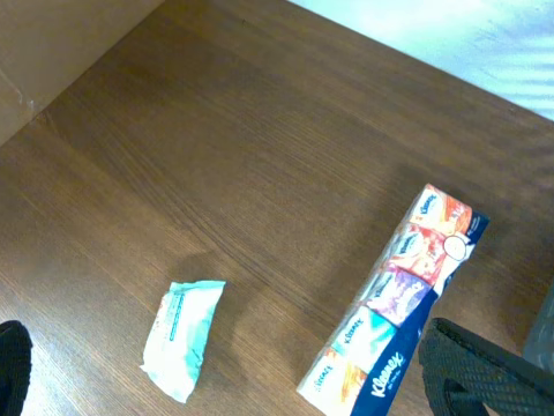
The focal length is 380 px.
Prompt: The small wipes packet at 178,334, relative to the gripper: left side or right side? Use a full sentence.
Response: To reach the small wipes packet at 178,334, the hand has to go left.

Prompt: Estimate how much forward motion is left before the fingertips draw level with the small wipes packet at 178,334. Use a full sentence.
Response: The remaining forward travel before the fingers are even with the small wipes packet at 178,334 is 220 millimeters.

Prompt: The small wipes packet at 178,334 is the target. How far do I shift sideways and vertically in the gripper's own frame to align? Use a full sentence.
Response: Aligning the claw with the small wipes packet at 178,334 in the end effector's frame takes 63 millimeters to the left and 215 millimeters down.

